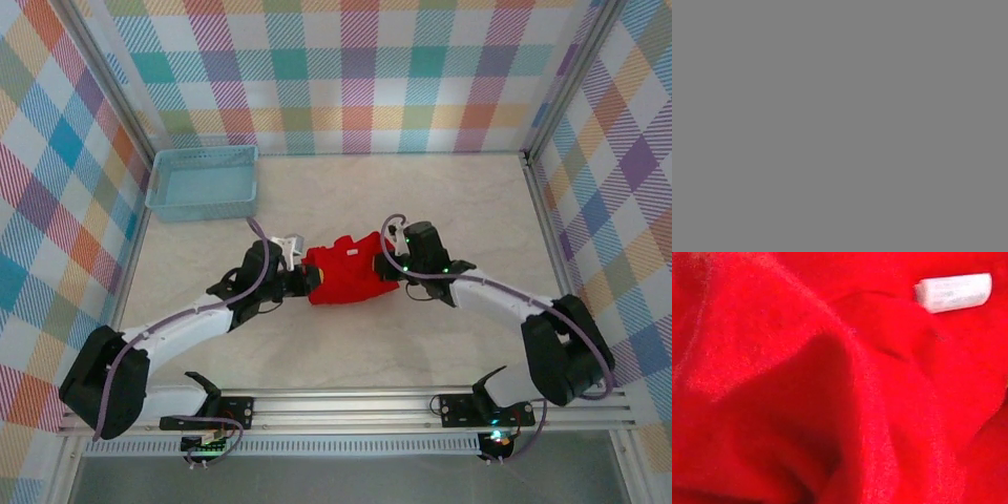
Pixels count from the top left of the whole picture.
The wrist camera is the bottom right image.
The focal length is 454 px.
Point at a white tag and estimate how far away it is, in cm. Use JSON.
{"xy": [952, 291], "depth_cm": 14.2}
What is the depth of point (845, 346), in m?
0.068
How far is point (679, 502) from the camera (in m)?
0.087
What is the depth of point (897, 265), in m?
0.132
